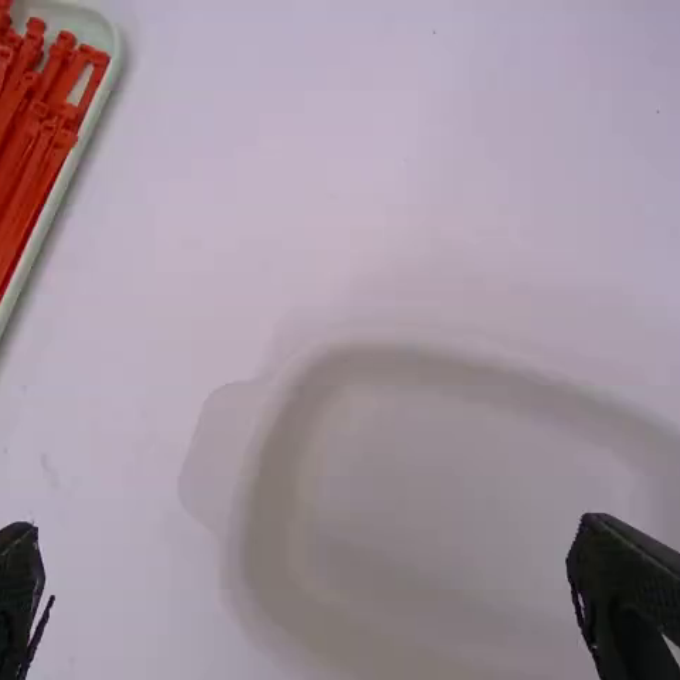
1. How far to the left or right of where the gripper is pointing is the white dish at x=88, y=24? No need to be exact.
5 inches left
2. In the gripper's camera frame: up or down to point at the white dish at x=88, y=24?
up
